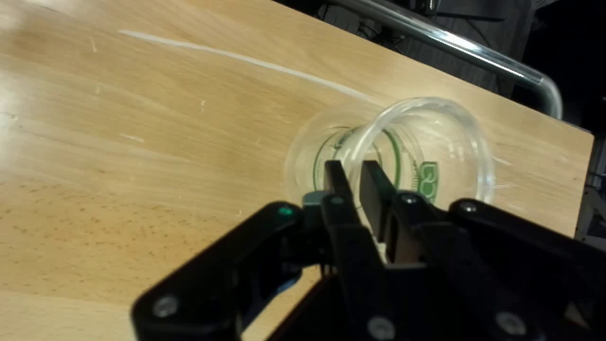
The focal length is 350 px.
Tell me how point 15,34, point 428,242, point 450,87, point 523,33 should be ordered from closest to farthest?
point 428,242, point 15,34, point 450,87, point 523,33

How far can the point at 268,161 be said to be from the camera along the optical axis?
1.025ft

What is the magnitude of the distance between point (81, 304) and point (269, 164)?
18.5 centimetres

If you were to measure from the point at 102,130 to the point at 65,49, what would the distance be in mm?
68

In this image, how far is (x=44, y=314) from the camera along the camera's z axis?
266mm

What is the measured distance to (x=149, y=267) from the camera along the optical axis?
285 millimetres

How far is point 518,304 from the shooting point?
0.071m

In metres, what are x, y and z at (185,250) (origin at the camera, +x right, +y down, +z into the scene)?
(-0.100, 0.066, 0.293)

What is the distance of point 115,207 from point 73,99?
9.1 centimetres

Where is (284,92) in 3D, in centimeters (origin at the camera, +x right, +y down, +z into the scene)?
(-1.8, -7.3, 31.8)

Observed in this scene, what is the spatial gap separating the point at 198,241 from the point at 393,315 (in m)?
0.252

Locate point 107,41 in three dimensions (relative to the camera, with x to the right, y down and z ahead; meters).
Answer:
(-0.159, -0.105, 0.281)

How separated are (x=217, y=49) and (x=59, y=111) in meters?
0.133

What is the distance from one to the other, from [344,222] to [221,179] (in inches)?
8.29

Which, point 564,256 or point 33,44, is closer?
point 564,256

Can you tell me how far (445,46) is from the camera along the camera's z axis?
39.4 cm

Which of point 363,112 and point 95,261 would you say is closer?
point 95,261

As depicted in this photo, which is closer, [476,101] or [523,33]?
[476,101]

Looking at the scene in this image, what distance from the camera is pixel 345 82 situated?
33.4 centimetres

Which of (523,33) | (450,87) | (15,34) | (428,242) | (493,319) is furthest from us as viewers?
(523,33)

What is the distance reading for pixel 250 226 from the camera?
0.108 metres

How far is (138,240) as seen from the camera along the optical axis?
28.4 centimetres

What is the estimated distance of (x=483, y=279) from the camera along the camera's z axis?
7.9 cm
